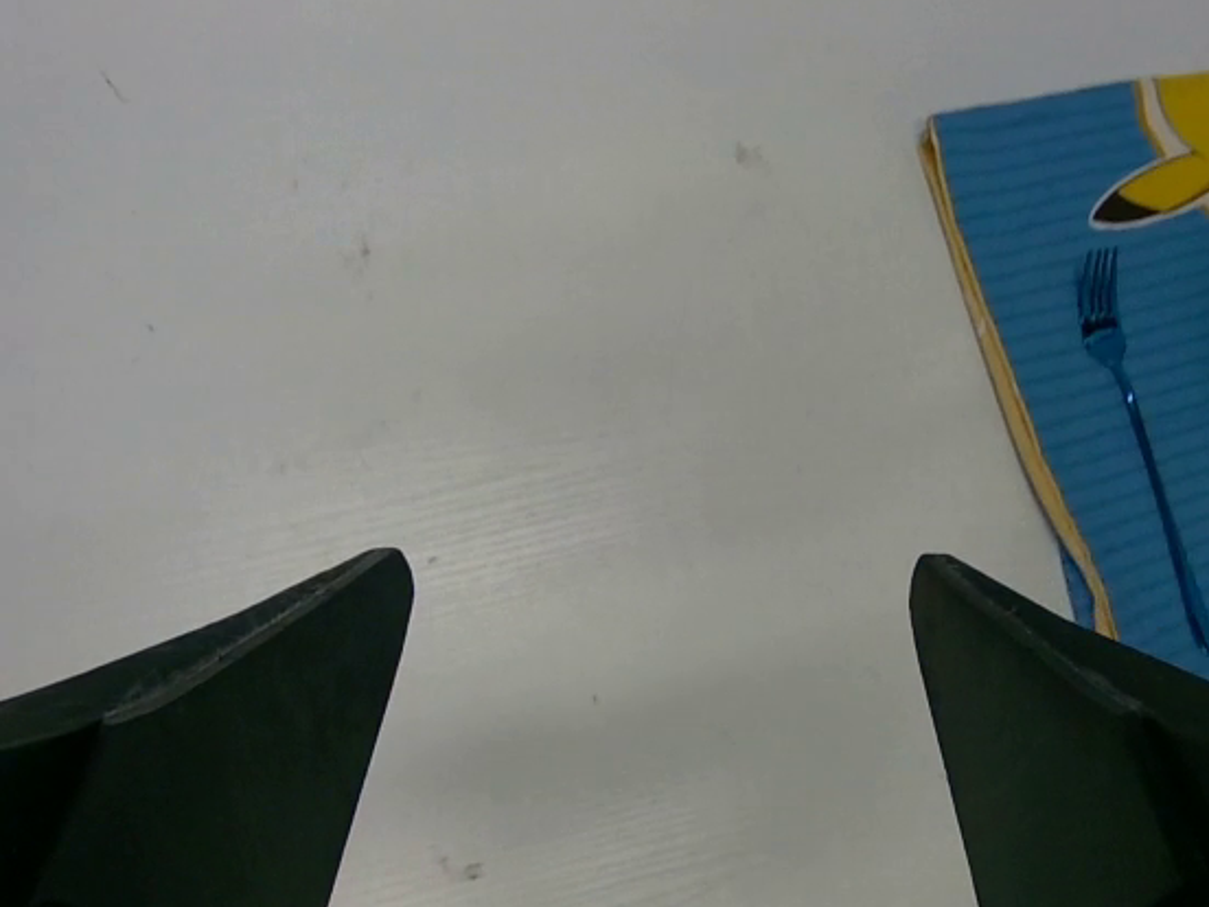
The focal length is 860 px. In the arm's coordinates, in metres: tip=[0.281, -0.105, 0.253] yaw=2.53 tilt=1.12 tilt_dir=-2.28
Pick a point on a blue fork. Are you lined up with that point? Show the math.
Blue fork: pixel (1098, 292)
Where the gripper would land if it went straight down: (570, 627)
Offset right in the picture ≈ 0.269 m
Offset up in the picture ≈ 0.178 m
Picture right, in the arm's axes = (cos(yaw), sin(yaw)) = (cos(2.53), sin(2.53)) = (-0.819, 0.574)
Picture up, in the arm's axes = (-sin(yaw), cos(yaw)) = (-0.574, -0.819)
Move = offset right * picture right + offset up * picture up = 0.269 * (-0.819, 0.574) + 0.178 * (-0.574, -0.819) = (-0.322, 0.009) m
Target = tip + move = (0.281, -0.105) + (-0.322, 0.009) = (-0.041, -0.096) m
Distance to move = sqrt((-0.322)^2 + 0.009^2) = 0.322 m
Lined up (within 0.02 m)? 0.322 >= 0.02, so no
